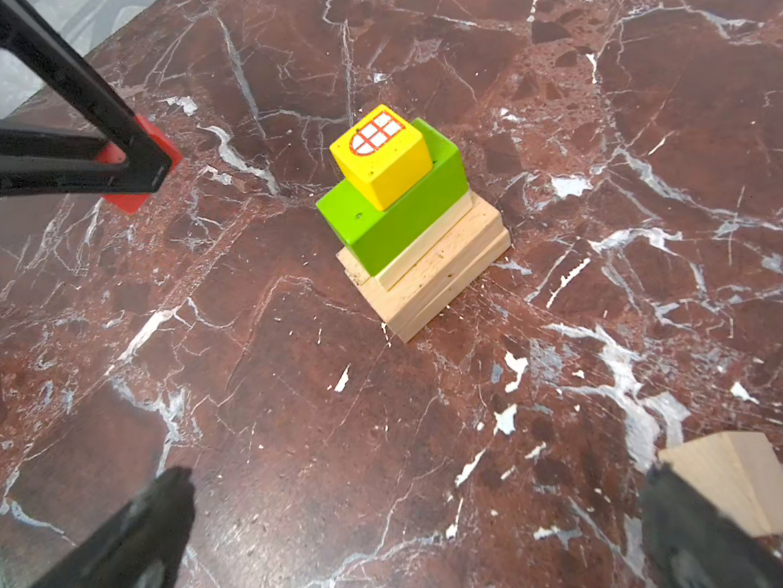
- What forward distance along the approach axis separates the fingertips from the yellow cube?
A. 10.7 centimetres
B. 17.5 centimetres
C. 28.4 centimetres
- A
- Could you estimate how far the green bar is from the camera?
A. 10.9 centimetres
B. 19.0 centimetres
- B
- What's the horizontal offset of the yellow cube from the tool tip in this view?
- Left by 0.9 centimetres
